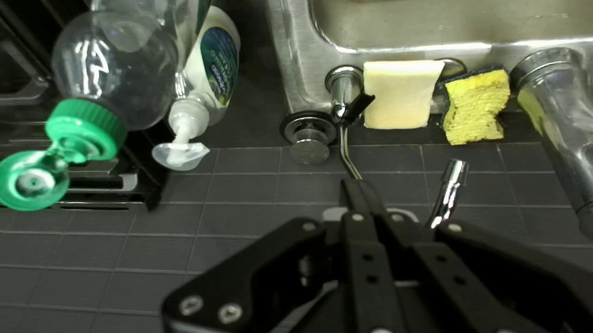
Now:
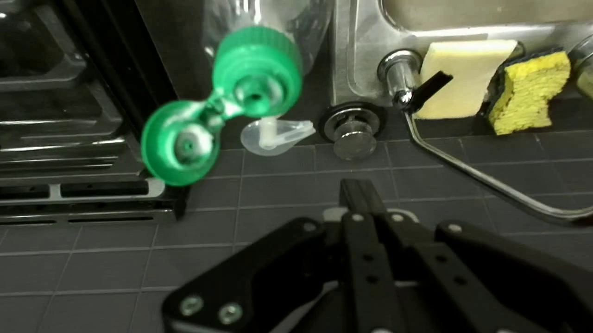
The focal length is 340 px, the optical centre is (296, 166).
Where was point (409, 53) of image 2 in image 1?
[352, 69]
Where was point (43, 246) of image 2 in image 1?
[41, 227]
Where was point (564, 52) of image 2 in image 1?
[503, 70]
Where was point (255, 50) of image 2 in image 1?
[66, 119]
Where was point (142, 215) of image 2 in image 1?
[119, 206]
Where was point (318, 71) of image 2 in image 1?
[271, 83]
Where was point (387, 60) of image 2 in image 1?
[331, 75]
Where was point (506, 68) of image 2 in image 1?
[446, 84]
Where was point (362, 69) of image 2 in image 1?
[311, 82]
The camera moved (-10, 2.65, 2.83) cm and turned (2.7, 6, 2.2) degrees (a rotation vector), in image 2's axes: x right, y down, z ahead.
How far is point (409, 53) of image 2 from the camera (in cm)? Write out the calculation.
Same point in image 1: (352, 69)
Lens distortion: small
Without the rotation = (352, 69) rotated by (-2.7, -6, -2.2) degrees = (312, 86)
Disparity in x = 312 - 409 = -97 px
Pixels from centre = 312 - 296 = 16 px
Depth = (focal length * move right - pixels from centre * move ahead) / disparity = (340 * (-10) - 16 * 2.83) / (-97) = (-3400 - 45.28) / (-97) = -3445.28 / (-97) = 35.5 cm
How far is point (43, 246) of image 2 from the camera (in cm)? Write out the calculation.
Same point in image 1: (41, 227)
Lens distortion: small
Without the rotation = (41, 227) rotated by (-2.7, -6, -2.2) degrees = (-20, 262)
Disparity in x = -20 - 43 = -63 px
Pixels from centre = -20 - 296 = -316 px
Depth = (focal length * move right - pixels from centre * move ahead) / disparity = (340 * (-10) - (-316) * 2.83) / (-63) = (-3400 - (-894.28)) / (-63) = -2505.72 / (-63) = 39.8 cm
